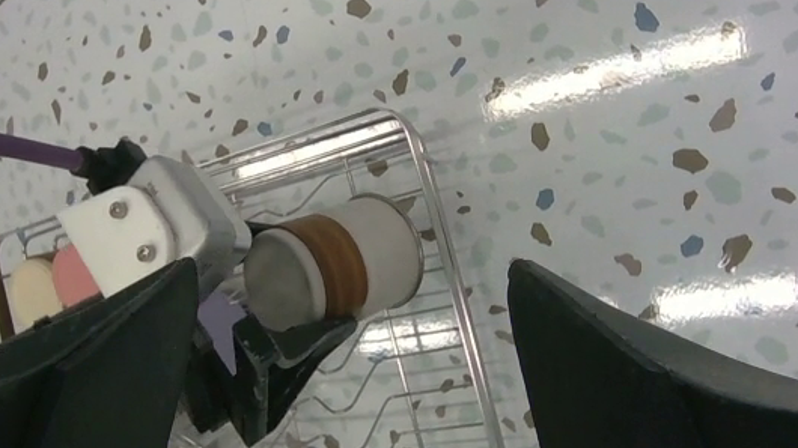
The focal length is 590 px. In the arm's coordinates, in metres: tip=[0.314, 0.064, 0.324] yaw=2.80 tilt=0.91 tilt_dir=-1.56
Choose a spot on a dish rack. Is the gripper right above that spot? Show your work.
Dish rack: pixel (390, 445)
Where the gripper would land: (526, 212)
Offset right in the image ≈ -0.109 m
Offset up in the image ≈ -0.199 m
Image right, in the arm's axes = (cos(yaw), sin(yaw)) = (cos(2.80), sin(2.80)) = (-0.942, 0.335)
Image up, in the arm's axes = (-sin(yaw), cos(yaw)) = (-0.335, -0.942)
Move = offset right × image right + offset up × image up = -0.109 × (-0.942, 0.335) + (-0.199) × (-0.335, -0.942) = (0.169, 0.151) m
Target = tip + move = (0.314, 0.064) + (0.169, 0.151) = (0.483, 0.215) m
Distance to move = √(0.169² + 0.151²) = 0.227 m
Lined up (within 0.02 m)? 0.227 ≥ 0.02, so no
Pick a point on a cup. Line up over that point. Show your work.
Cup: pixel (347, 260)
Where the gripper would land: (526, 212)
Offset right in the image ≈ -0.072 m
Offset up in the image ≈ -0.020 m
Image right, in the arm's axes = (cos(yaw), sin(yaw)) = (cos(2.80), sin(2.80)) = (-0.942, 0.335)
Image up, in the arm's axes = (-sin(yaw), cos(yaw)) = (-0.335, -0.942)
Move = offset right × image right + offset up × image up = -0.072 × (-0.942, 0.335) + (-0.020) × (-0.335, -0.942) = (0.075, -0.005) m
Target = tip + move = (0.314, 0.064) + (0.075, -0.005) = (0.389, 0.059) m
Distance to move = √(0.075² + (-0.005)²) = 0.075 m
Already lined up (within 0.02 m)? 0.075 ≥ 0.02, so no
